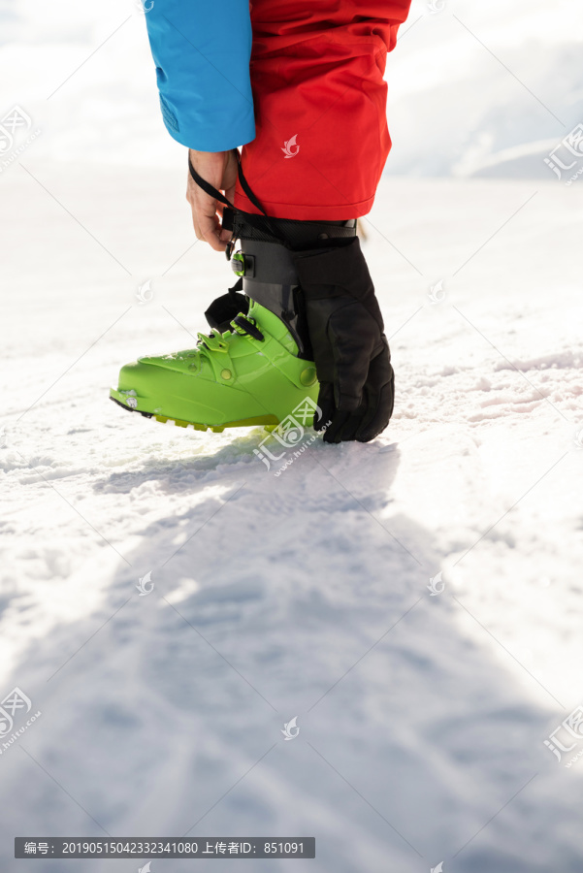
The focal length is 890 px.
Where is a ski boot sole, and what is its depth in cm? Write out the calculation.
Position in the image: (201, 426)
Edges: (110, 399), (275, 426)
Span in the image = √((275 - 110)² + (426 - 399)²) = 167 px
Actual span ≈ 24.0 cm
Distance = focal length × actual span / span in the image = 890 × 24.0 / 167 = 127.9 cm
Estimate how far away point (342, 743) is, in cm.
79.4
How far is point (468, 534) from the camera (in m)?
0.988
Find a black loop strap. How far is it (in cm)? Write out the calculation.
Position in the image: (248, 216)
Edges: (188, 162), (289, 244)
Span in the image = √((289 - 188)² + (244 - 162)²) = 130 px
Actual span ≈ 17.6 cm
Distance = focal length × actual span / span in the image = 890 × 17.6 / 130 = 120.5 cm
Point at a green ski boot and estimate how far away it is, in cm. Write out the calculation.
Position in the image: (240, 344)
Edges: (179, 424), (333, 222)
Span in the image = √((333 - 179)² + (424 - 222)²) = 254 px
Actual span ≈ 35.3 cm
Distance = focal length × actual span / span in the image = 890 × 35.3 / 254 = 123.7 cm
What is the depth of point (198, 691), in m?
0.834
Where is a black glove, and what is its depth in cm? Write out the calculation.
Position in the image: (346, 341)
Edges: (331, 248), (362, 440)
Span in the image = √((362 - 331)² + (440 - 248)²) = 194 px
Actual span ≈ 26.0 cm
Distance = focal length × actual span / span in the image = 890 × 26.0 / 194 = 119.3 cm
